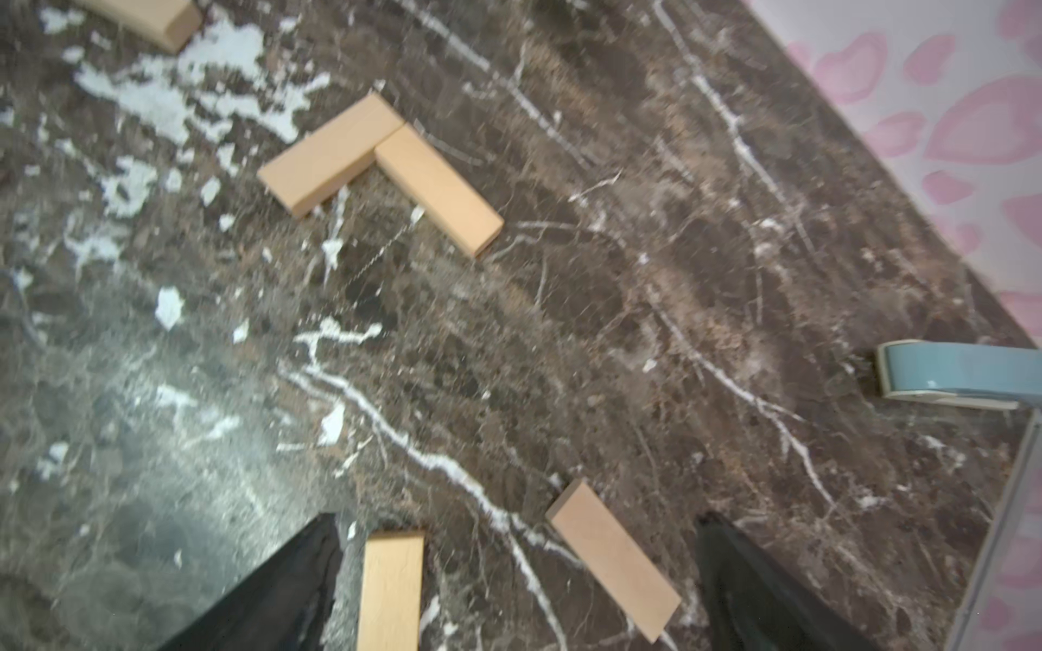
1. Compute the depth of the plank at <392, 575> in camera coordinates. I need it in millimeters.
Its depth is about 190 millimeters.
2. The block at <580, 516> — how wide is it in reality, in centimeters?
It measures about 3.1 centimeters.
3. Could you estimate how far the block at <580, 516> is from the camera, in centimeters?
Depth: 21.7 centimeters.
